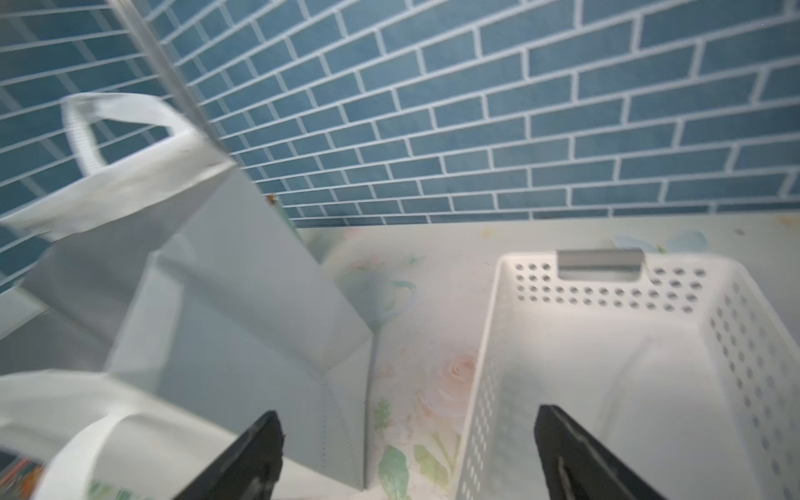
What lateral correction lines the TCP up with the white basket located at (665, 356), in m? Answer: 0.269 m right, roughly.
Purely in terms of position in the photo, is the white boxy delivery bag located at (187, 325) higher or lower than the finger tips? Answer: The white boxy delivery bag located at (187, 325) is higher in the photo.
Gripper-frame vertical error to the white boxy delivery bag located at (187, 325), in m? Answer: Move the gripper 0.022 m down.
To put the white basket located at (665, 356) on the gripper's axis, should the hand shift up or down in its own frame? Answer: The gripper should go down.
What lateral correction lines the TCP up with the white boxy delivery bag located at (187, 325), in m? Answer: 0.133 m left, roughly.
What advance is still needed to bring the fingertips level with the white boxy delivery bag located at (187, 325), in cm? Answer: Approx. 7.3 cm.
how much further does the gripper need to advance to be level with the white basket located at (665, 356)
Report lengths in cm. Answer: 15.7 cm forward.
